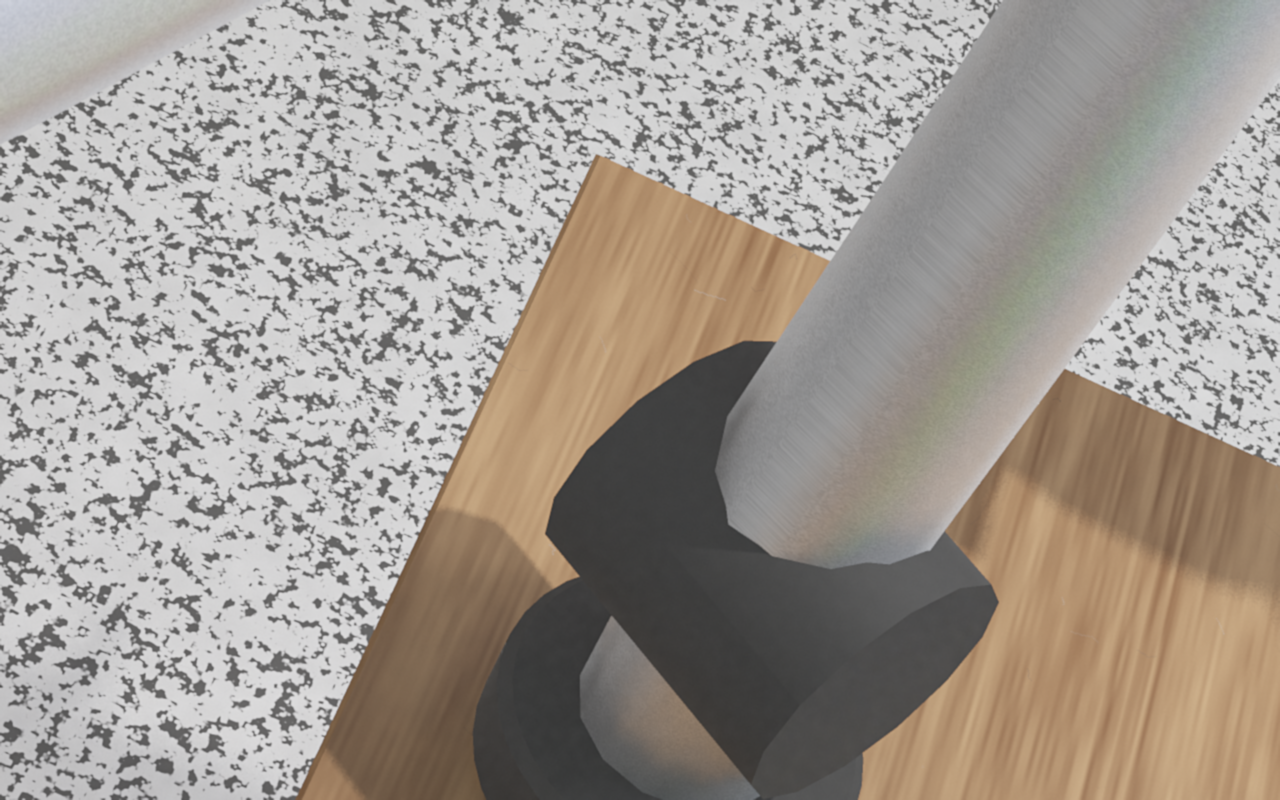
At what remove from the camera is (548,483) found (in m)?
1.196

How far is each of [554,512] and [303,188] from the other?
1306 millimetres

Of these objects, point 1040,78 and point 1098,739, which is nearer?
point 1040,78

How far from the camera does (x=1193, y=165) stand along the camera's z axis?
2.980 ft

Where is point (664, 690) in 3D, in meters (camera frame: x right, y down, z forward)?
(0.007, 0.088, 1.049)

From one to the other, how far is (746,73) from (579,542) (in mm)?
1534

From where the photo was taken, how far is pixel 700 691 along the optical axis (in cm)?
101.7

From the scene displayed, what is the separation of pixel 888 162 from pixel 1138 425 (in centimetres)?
123.2

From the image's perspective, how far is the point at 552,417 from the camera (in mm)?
1217

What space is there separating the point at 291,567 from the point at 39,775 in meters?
0.228

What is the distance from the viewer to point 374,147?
236.8cm

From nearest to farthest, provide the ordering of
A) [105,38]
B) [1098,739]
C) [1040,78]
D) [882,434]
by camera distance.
[105,38] < [1040,78] < [882,434] < [1098,739]

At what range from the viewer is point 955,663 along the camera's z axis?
1062 mm

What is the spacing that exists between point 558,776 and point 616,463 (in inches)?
4.37

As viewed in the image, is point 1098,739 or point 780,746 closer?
point 780,746

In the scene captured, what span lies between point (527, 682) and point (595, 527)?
8.4 centimetres

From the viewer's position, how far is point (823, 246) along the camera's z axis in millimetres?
2449

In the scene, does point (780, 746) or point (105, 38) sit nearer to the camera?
point (105, 38)

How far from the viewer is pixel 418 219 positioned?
233.7 centimetres

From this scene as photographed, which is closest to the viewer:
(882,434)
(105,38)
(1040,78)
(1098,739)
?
(105,38)

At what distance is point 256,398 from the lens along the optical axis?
2189mm

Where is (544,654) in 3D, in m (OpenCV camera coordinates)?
(-0.030, 0.081, 1.101)

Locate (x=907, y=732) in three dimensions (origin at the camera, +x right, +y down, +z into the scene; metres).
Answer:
(0.091, 0.113, 1.176)
